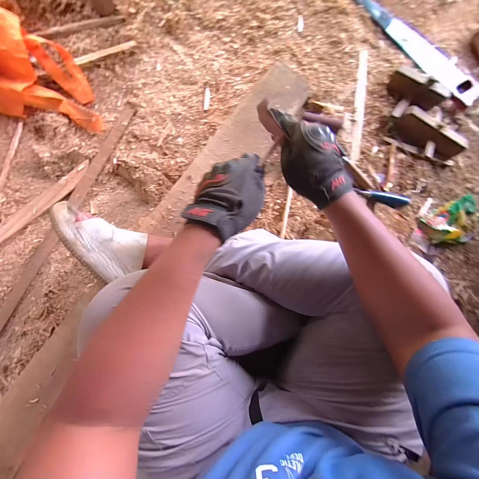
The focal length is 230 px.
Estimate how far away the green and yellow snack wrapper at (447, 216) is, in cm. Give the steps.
Edge pixels: (420, 216), (477, 216)
Real size ≈ 15.3 cm
Size in the image = 477 − 420 = 57 px
Distance = focal length × real size ÷ size in the image = 230 × 15.3 ÷ 57 = 61.7 cm
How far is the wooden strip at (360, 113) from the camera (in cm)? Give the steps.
Edge pixels: (365, 50), (353, 162)
Real size ≈ 30.7 cm
Size in the image = √((365 − 353)² + (162 − 50)²) = 113 px
Distance = focal length × real size ÷ size in the image = 230 × 30.7 ÷ 113 = 62.5 cm
